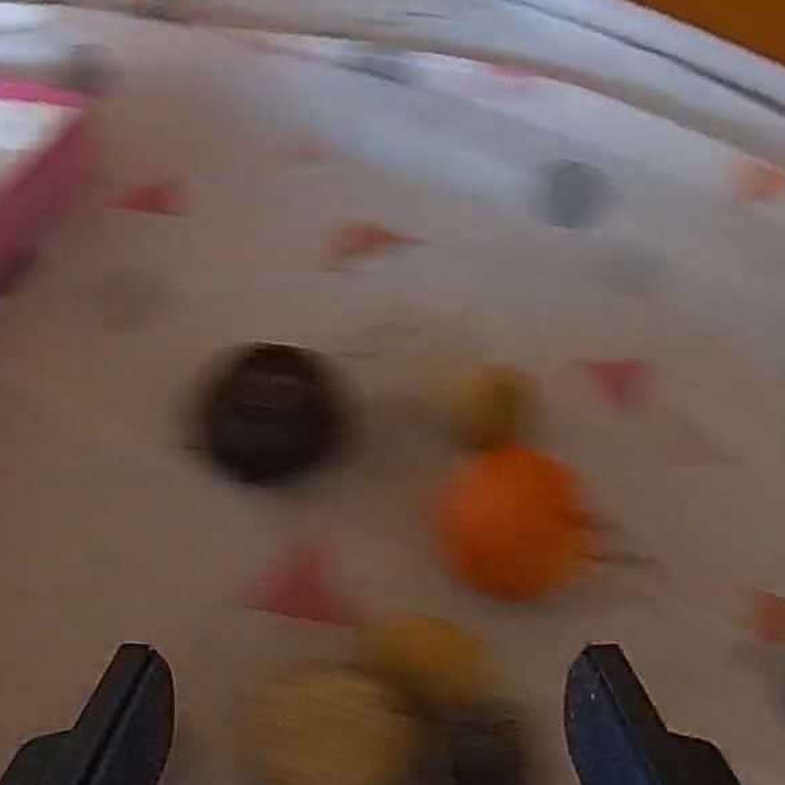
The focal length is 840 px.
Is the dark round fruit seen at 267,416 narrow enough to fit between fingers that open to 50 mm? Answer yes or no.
yes
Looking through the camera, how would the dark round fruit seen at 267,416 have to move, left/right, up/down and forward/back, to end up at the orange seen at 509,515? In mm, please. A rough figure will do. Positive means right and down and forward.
62, 25, -23
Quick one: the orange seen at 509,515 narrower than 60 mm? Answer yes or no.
yes
